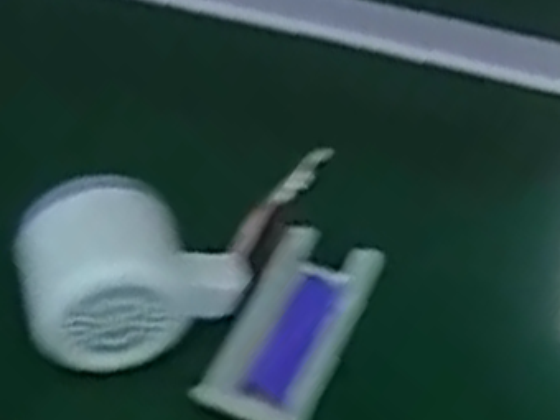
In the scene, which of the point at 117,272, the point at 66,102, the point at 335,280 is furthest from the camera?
the point at 66,102

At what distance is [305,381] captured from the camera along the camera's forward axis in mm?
455

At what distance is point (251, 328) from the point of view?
1.525 ft

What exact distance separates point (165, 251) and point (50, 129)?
34.2 centimetres

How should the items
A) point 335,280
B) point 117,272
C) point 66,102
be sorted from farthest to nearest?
point 66,102
point 335,280
point 117,272

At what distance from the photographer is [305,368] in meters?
0.458

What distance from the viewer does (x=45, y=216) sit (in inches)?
17.22

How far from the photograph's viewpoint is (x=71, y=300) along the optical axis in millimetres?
423

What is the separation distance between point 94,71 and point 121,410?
0.340m

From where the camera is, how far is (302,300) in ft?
1.571

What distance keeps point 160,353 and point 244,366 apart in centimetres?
3.2

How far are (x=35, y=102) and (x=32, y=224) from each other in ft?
1.075

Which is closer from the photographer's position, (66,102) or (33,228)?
(33,228)

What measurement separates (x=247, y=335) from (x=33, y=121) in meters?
0.339

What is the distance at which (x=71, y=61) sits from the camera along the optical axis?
74.8 cm

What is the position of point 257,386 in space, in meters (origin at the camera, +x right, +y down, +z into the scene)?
(-0.008, 0.064, 0.437)

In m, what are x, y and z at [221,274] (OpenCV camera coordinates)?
(-0.023, 0.025, 0.459)

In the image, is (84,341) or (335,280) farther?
(335,280)

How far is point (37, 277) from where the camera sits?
426 millimetres

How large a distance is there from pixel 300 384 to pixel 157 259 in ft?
0.241

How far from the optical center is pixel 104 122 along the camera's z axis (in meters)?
0.771

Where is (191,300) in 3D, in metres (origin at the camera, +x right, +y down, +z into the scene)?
(-0.033, 0.034, 0.443)

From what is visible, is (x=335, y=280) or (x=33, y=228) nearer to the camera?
(x=33, y=228)
